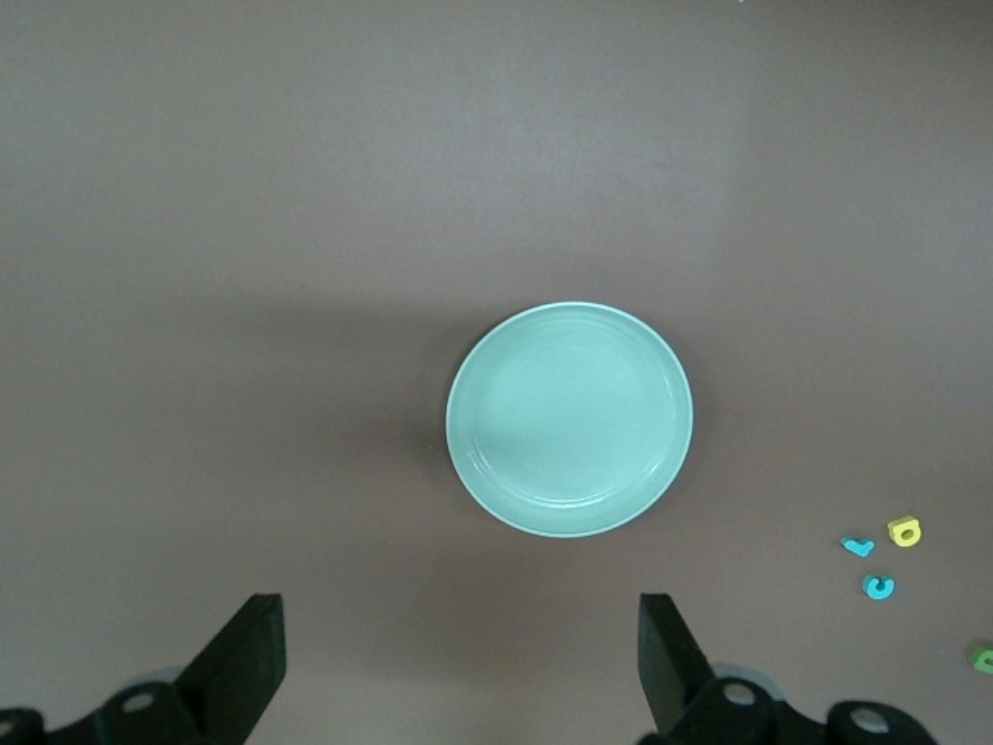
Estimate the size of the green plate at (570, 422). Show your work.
Physical span ≈ 19.6 cm
Opposite edges: (447, 419), (691, 419)
Apparent span = 691 − 447 = 244 px
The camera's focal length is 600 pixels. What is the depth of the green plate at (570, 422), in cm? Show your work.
Depth = focal length × physical span ÷ apparent span = 600 × 19.6 ÷ 244 = 48.2 cm
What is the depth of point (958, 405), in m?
0.51
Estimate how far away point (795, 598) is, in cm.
55.5
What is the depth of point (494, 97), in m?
0.44
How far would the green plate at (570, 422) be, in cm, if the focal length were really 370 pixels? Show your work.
Depth = focal length × physical span ÷ apparent span = 370 × 19.6 ÷ 244 = 29.7 cm
